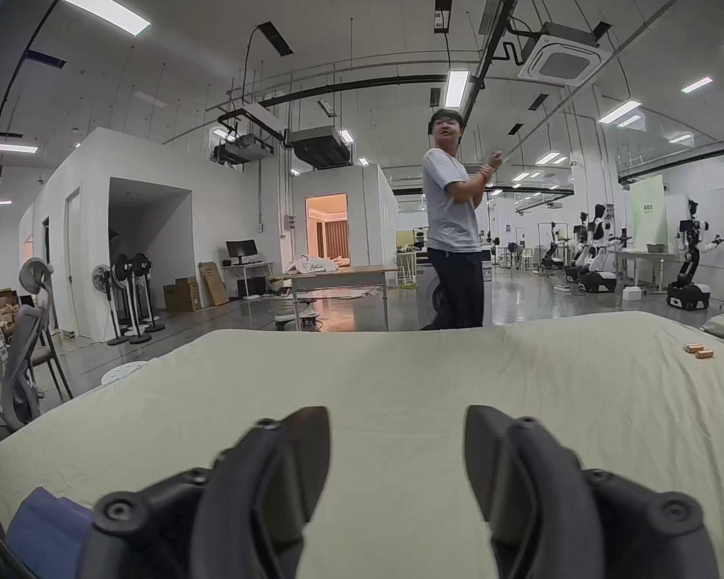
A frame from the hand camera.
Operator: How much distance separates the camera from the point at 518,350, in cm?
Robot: It's 70.8 cm away.
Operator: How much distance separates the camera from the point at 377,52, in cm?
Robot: It's 454.1 cm away.
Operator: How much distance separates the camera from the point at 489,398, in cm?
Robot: It's 49.9 cm away.
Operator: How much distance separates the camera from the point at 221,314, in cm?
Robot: It's 437.2 cm away.
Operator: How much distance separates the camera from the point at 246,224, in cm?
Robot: It's 644.2 cm away.
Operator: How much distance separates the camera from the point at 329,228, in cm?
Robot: It's 750.6 cm away.
